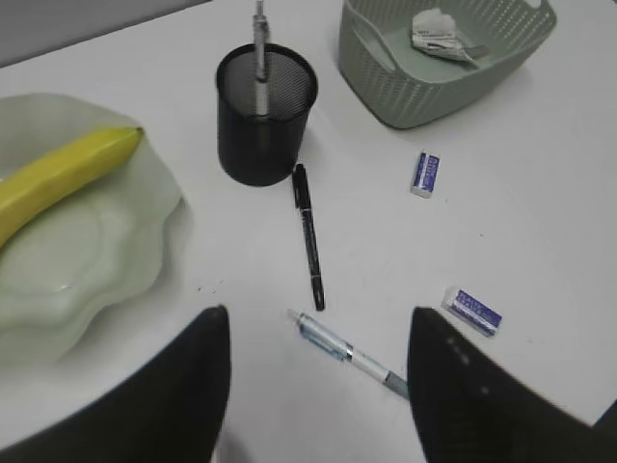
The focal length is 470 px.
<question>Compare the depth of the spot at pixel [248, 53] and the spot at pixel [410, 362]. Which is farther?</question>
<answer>The spot at pixel [248, 53].</answer>
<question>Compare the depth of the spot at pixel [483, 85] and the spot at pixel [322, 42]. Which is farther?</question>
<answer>The spot at pixel [322, 42].</answer>
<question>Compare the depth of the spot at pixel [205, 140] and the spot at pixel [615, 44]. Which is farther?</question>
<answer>The spot at pixel [615, 44].</answer>
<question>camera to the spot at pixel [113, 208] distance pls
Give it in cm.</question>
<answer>39.6 cm.</answer>
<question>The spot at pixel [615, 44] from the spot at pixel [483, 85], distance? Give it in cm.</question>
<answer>27.3 cm.</answer>
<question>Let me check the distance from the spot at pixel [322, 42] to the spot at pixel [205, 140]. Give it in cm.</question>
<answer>17.8 cm.</answer>
